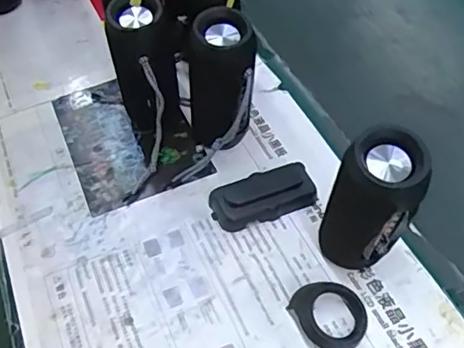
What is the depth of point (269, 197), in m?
0.549
